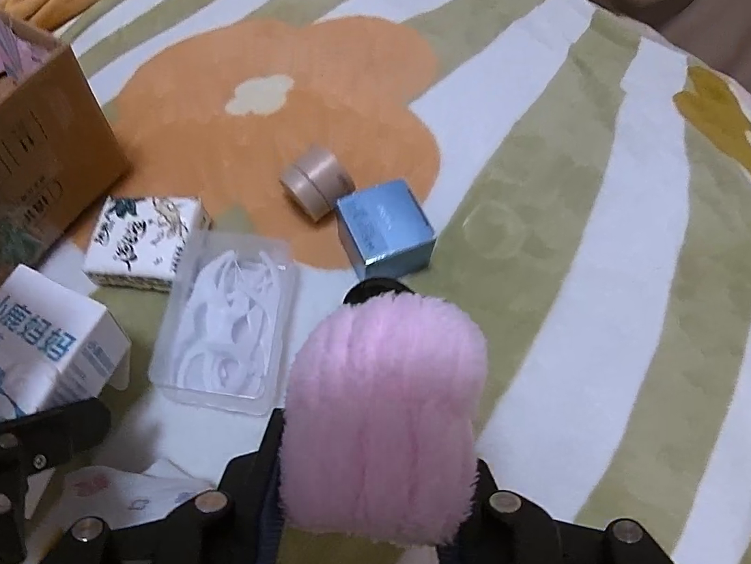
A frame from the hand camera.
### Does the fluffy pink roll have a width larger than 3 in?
nope

